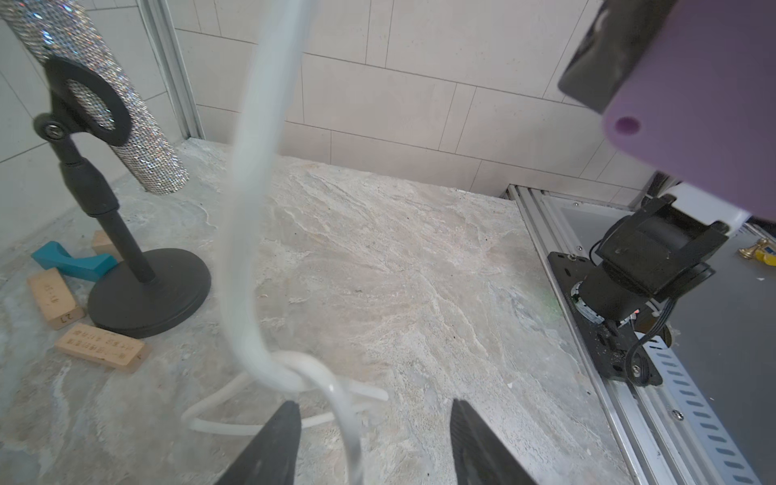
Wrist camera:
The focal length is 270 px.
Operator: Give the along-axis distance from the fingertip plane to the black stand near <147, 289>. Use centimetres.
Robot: 18.7 cm.
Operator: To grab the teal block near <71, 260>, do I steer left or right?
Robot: Left.
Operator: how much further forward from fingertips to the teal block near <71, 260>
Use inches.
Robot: 8.0 in.
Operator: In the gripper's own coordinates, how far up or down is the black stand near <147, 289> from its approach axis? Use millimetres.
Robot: 79 mm down.
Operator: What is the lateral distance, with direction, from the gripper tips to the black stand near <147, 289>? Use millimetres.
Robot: 252 mm left.
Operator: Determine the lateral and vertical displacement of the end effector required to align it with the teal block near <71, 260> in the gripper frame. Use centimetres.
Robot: 34.0 cm left / 5.3 cm down.
